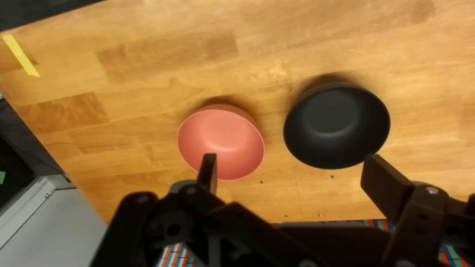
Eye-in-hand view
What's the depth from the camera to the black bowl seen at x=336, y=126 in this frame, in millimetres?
523 millimetres
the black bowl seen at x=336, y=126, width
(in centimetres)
17.4 centimetres
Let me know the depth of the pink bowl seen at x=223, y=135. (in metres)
0.576 metres
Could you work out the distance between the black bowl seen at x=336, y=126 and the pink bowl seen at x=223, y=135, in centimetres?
22.7 centimetres
